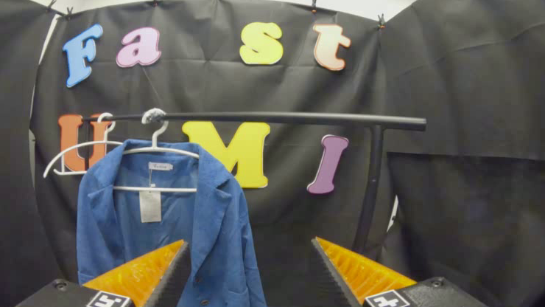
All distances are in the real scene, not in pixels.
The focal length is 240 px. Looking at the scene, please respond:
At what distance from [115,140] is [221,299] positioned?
0.799m

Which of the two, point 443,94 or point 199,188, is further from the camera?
point 443,94

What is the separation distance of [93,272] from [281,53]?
1185mm

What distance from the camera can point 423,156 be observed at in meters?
0.805

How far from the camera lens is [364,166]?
1.081 m

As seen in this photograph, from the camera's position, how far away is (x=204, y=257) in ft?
1.530

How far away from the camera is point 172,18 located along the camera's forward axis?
90.8 centimetres

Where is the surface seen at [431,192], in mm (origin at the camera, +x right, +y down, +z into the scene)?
(629, 172, 764)

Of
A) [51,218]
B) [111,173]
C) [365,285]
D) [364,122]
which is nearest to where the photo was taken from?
[365,285]

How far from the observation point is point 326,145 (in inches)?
40.39

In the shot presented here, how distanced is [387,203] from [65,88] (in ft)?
5.549

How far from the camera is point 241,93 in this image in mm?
985

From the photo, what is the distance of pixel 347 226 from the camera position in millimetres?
1106

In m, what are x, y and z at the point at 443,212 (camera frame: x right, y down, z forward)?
(0.653, 0.246, 0.696)

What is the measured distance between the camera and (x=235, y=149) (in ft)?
3.100

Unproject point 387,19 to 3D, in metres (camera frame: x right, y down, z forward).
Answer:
(0.735, -0.914, 1.108)

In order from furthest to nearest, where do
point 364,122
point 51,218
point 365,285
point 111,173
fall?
point 51,218, point 111,173, point 364,122, point 365,285

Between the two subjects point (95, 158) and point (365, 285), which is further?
point (95, 158)

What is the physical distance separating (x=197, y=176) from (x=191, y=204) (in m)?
0.085

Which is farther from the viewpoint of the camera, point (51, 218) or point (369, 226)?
point (51, 218)

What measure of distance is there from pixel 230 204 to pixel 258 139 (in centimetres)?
51.3

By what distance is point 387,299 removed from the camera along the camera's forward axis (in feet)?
0.230

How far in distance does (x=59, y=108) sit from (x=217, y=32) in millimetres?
895
